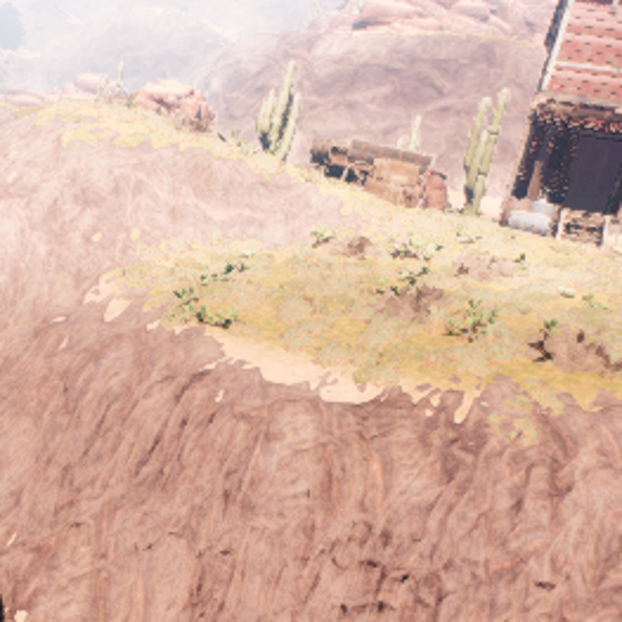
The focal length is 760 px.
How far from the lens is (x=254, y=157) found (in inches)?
834

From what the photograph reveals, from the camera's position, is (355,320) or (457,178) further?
(457,178)

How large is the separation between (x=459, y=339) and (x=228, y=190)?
29.3 feet

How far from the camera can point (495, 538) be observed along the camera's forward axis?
1010 centimetres

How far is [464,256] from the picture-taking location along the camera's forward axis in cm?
1803

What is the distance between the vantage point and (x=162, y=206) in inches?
746

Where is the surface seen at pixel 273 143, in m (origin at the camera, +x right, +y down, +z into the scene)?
(-1.77, -6.69, 32.71)

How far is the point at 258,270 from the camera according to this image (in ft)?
56.0

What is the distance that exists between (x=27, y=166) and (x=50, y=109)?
353cm

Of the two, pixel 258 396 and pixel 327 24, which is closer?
pixel 258 396

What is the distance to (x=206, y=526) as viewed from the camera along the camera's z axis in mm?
11004

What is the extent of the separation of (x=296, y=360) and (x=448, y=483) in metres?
3.50

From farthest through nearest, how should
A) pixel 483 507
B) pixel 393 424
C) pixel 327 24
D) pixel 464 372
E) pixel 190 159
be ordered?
pixel 327 24
pixel 190 159
pixel 464 372
pixel 393 424
pixel 483 507

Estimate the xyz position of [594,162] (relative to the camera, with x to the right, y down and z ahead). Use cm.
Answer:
(1074, -547, 3304)

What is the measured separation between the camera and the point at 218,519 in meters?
11.0

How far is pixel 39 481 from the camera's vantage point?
12539 mm

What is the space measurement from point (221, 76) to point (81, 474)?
62767 mm

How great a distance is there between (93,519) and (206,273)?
20.6 ft

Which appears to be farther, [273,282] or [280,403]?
[273,282]

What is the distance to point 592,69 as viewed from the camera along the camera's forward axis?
25.3 meters

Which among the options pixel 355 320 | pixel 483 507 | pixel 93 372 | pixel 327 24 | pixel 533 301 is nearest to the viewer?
pixel 483 507

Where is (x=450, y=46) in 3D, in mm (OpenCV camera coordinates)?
(9234, -18092, 59252)

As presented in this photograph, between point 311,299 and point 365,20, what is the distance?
55736mm
